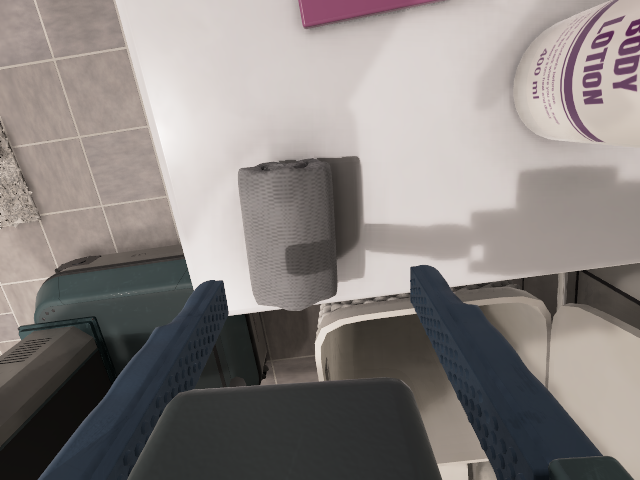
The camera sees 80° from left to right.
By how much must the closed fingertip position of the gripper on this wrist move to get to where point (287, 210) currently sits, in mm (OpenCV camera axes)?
(-17, -39, 42)

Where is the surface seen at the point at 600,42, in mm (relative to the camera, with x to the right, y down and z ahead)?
(123, -86, 165)

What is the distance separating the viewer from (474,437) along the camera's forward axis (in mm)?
725

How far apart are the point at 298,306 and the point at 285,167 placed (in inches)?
3.26

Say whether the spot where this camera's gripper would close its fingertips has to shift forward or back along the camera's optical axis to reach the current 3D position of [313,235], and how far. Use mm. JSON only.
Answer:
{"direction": "forward", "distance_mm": 54}

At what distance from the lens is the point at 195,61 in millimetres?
237

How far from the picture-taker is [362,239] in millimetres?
273

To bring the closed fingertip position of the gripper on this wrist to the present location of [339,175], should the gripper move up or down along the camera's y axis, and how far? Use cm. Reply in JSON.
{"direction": "up", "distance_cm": 6.6}

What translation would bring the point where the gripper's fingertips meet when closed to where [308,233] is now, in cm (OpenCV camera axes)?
(-0.6, -2.6, 5.1)

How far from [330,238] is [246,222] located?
0.05 m

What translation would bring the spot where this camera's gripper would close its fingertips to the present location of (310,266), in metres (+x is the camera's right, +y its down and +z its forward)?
(-0.005, -0.006, 0.057)

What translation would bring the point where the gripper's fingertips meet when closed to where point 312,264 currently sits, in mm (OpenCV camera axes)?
(-3, -8, 58)

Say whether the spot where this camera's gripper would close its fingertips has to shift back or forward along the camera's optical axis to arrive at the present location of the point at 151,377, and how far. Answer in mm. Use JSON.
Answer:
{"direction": "back", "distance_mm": 65}

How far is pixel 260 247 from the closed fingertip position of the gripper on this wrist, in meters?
0.07

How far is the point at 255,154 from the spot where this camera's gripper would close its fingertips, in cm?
12.6

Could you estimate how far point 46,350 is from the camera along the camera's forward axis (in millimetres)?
844

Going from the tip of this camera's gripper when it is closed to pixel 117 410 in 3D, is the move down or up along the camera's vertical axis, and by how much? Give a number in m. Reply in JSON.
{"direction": "down", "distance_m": 0.019}

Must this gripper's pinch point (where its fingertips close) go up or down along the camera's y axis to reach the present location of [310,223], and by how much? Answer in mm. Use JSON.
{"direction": "up", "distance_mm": 32}

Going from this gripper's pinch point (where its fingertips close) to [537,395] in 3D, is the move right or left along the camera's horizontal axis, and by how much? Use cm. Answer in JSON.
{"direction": "right", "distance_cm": 5.0}

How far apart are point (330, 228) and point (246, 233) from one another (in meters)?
0.05
